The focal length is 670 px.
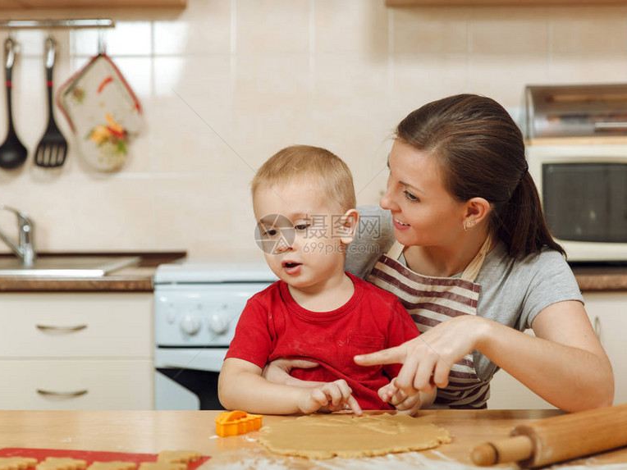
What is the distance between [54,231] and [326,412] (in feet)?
5.48

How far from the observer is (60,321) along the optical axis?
5.75 ft

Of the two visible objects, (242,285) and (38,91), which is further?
(38,91)

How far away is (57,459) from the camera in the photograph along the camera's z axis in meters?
0.67

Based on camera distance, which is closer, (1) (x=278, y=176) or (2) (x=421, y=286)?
(1) (x=278, y=176)

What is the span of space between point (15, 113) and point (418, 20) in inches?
54.2

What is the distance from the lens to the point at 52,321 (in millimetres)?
1753

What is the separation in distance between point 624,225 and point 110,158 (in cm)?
158

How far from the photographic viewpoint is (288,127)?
220cm

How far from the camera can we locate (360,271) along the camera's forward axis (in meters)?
1.10

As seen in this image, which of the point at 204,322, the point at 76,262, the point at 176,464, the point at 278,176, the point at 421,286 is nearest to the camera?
the point at 176,464

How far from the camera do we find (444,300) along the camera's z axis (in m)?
1.04

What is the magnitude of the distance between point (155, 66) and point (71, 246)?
66cm

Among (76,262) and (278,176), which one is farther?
(76,262)

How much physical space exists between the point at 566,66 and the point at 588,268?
75cm

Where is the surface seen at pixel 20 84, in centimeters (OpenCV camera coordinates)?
(-98, -50, 223)

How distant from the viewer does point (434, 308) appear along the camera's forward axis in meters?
1.03

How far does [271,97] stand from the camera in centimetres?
220

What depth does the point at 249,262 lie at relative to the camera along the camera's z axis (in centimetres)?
189

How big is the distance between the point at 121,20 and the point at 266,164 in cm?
157

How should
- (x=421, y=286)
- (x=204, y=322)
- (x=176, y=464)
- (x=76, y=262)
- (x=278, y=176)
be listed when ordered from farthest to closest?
(x=76, y=262)
(x=204, y=322)
(x=421, y=286)
(x=278, y=176)
(x=176, y=464)

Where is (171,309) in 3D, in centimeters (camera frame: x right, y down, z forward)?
(-37, 19, 172)

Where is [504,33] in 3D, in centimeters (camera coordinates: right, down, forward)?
(63, -66, 218)
